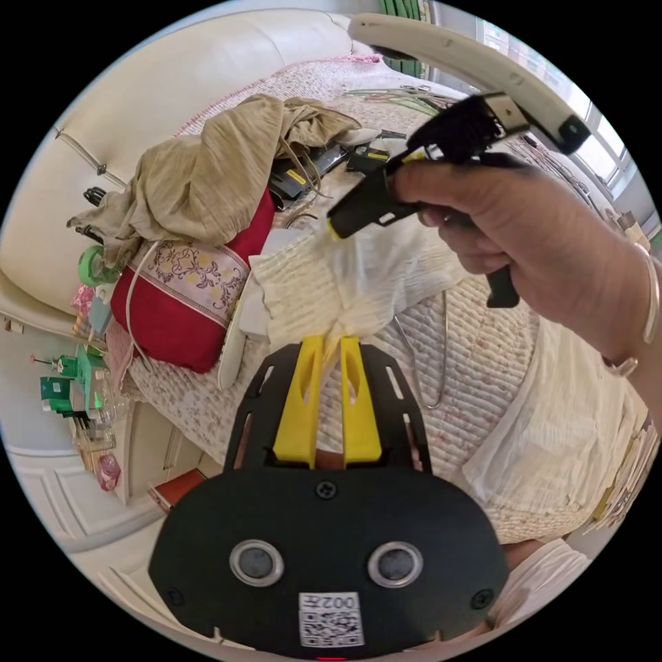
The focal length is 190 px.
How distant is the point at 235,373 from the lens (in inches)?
8.10

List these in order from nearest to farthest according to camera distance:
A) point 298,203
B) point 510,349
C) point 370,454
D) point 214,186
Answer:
point 370,454 → point 214,186 → point 510,349 → point 298,203

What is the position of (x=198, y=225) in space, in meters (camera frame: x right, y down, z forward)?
(-0.146, -0.121, 0.157)

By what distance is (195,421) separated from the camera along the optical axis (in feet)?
0.69

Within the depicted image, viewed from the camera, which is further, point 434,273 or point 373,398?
point 434,273

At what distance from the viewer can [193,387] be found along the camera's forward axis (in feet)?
0.72

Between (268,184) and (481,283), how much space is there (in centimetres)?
32.0

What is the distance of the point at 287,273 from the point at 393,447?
18.6cm

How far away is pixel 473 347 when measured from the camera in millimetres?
198

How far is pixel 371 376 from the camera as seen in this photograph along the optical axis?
0.09 metres

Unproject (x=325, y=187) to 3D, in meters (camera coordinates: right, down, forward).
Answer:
(-0.016, -0.236, 0.252)

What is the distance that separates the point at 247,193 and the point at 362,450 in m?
0.24

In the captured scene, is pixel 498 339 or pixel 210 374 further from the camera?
pixel 210 374

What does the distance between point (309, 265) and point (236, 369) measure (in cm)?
14.2

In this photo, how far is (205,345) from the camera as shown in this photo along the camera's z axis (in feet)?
0.64

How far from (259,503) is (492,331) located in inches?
10.72

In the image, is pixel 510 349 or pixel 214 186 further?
pixel 510 349

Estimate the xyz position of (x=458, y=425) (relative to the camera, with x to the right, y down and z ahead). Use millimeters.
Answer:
(135, 95, 176)

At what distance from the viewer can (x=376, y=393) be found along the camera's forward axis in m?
0.08

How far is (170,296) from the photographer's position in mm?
165

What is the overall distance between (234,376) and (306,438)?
175 mm

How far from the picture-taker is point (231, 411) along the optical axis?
0.20 m

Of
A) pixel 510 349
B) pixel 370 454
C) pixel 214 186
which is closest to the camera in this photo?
pixel 370 454
